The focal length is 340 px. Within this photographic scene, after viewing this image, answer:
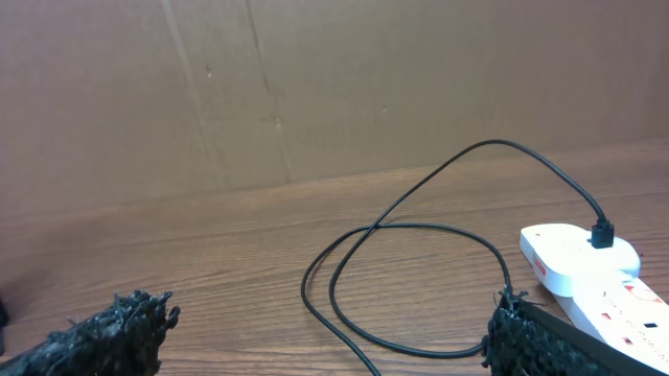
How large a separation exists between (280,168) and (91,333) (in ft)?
1.955

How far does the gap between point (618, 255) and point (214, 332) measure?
37.1cm

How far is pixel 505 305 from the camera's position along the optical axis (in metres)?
0.091

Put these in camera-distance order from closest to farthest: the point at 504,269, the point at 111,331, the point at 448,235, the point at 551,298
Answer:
the point at 111,331
the point at 551,298
the point at 504,269
the point at 448,235

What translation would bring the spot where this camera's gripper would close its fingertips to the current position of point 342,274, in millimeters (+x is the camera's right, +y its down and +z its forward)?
(13, 67, 300)

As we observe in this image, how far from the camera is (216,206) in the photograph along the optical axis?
628 mm

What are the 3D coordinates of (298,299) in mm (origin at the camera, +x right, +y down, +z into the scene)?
(-36, 124, 372)

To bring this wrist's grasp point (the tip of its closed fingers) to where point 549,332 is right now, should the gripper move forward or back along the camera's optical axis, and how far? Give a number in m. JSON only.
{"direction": "back", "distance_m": 0.023}

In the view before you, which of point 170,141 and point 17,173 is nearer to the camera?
point 170,141

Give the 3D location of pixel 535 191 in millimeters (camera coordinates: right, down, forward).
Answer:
(289, 7, 477)

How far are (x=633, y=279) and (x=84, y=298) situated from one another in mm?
608

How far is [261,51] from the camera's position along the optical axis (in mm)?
572

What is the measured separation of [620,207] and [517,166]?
0.162m

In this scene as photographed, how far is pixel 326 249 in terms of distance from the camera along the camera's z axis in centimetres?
43.9

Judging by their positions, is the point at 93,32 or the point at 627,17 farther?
the point at 93,32

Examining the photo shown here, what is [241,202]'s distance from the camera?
2.055 ft

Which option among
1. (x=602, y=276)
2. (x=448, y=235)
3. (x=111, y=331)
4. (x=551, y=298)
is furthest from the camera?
(x=448, y=235)

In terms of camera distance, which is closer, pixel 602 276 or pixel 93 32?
pixel 602 276

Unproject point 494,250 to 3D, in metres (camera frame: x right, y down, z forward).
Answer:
(0.184, 0.072, 0.381)

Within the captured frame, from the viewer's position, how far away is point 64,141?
2.232 ft

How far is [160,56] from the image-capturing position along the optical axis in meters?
0.593

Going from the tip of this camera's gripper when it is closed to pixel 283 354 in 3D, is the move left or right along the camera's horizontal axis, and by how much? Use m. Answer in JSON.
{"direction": "left", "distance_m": 0.043}

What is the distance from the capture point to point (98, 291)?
451 millimetres

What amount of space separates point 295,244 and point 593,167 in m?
0.461

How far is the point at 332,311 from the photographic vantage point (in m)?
0.345

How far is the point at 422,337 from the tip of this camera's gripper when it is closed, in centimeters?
24.2

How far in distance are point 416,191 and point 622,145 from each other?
355 millimetres
